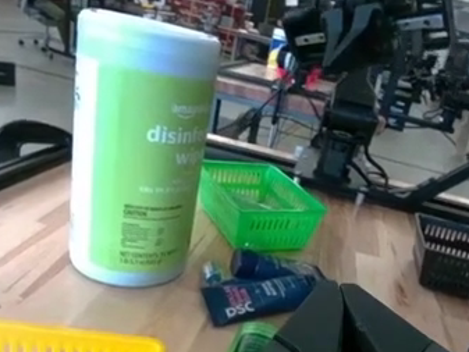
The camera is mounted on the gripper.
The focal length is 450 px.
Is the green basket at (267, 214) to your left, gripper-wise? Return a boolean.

True

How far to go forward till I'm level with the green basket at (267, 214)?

37.3 centimetres

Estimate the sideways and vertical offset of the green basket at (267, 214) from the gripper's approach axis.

4.2 centimetres to the left, 9.5 centimetres down

